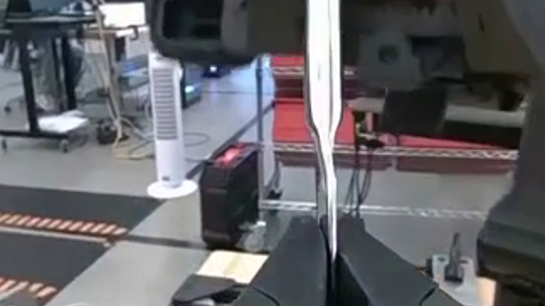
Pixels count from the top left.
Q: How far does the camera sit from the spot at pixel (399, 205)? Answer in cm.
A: Roughly 242.5 centimetres.
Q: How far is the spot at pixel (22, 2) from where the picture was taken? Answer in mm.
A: Roughly 3624 millimetres.
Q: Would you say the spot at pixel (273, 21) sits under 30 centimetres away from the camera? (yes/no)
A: Yes.
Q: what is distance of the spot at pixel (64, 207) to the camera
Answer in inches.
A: Roughly 116.7 inches.
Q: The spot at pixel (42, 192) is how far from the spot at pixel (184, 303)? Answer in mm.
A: Roughly 2839 millimetres.
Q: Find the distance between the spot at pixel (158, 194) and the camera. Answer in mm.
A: Roughly 3120 millimetres.
